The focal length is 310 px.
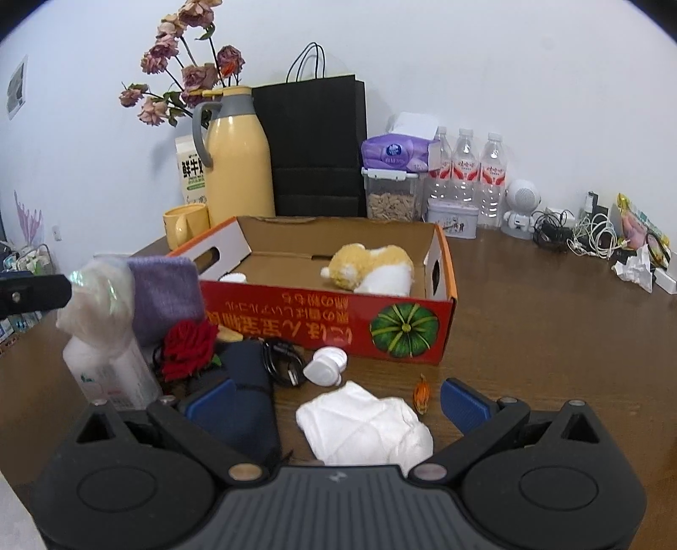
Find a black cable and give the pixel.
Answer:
[283, 363]

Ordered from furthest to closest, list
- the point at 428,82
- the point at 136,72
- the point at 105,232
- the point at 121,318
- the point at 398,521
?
the point at 105,232 → the point at 136,72 → the point at 428,82 → the point at 121,318 → the point at 398,521

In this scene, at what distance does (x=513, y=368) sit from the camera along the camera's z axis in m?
0.27

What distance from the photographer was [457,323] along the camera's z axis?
0.34 metres

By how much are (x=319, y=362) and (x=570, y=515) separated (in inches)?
8.88

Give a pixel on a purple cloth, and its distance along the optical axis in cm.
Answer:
(165,291), 21.7 cm

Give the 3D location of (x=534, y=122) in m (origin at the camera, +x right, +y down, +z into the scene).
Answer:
(0.443, -0.418, 0.527)

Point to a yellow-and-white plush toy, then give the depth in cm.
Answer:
(370, 270), 35.7 cm

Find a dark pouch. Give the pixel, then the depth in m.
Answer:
(245, 401), 0.213 m

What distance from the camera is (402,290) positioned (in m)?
0.32

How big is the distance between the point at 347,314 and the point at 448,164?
0.51m

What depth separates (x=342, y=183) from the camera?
2.032 feet

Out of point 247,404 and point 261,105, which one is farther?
point 261,105

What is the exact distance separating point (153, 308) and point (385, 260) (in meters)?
0.25

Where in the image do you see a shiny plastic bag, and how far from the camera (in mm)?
(95, 296), 155 mm

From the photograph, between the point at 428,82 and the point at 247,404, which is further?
the point at 428,82

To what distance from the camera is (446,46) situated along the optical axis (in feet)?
1.62

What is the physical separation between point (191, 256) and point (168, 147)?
664 millimetres

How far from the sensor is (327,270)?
0.39 m

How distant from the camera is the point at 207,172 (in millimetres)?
525

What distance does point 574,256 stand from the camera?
20.93 inches

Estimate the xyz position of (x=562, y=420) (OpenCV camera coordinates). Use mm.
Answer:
(62, 32, 68)

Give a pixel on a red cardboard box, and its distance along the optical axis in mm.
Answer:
(321, 321), 280 mm
